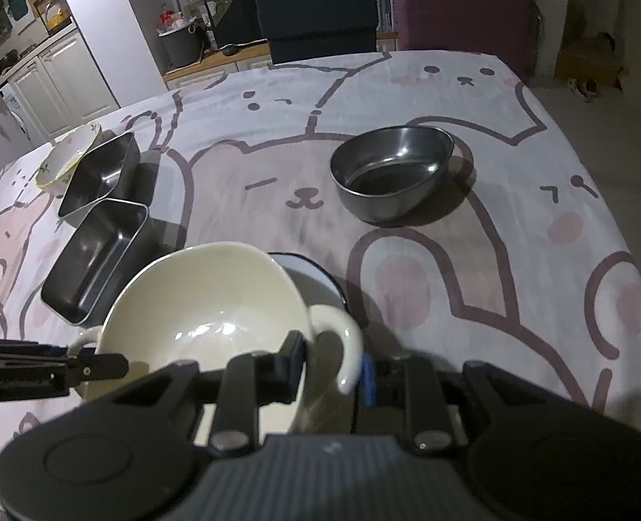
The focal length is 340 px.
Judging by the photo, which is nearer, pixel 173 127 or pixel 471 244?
pixel 471 244

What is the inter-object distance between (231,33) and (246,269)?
215.8cm

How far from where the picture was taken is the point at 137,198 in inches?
15.21

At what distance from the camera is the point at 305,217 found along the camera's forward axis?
319 mm

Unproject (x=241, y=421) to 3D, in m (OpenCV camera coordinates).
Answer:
(-0.017, 0.033, 0.064)

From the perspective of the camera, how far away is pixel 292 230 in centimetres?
31.2

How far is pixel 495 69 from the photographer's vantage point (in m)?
0.429

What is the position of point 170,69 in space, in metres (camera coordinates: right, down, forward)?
(-1.014, -1.277, 1.893)

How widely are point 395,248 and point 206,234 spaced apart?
0.183 m

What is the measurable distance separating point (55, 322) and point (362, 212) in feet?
1.181

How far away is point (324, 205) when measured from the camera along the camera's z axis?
0.323 metres

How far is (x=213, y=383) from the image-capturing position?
89mm

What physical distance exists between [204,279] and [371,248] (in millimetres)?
140

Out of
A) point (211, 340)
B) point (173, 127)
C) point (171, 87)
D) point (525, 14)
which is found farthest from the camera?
point (171, 87)

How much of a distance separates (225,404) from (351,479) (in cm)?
3.5

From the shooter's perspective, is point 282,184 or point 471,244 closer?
point 471,244

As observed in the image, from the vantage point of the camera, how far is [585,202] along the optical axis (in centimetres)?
27.0

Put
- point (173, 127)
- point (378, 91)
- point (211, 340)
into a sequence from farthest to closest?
point (173, 127) → point (378, 91) → point (211, 340)

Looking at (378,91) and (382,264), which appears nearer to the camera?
(382,264)

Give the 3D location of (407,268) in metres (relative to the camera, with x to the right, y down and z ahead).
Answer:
(0.070, 0.006, 0.271)

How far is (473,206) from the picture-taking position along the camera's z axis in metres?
0.294

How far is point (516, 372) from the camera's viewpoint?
21.0cm

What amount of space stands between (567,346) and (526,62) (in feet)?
7.012
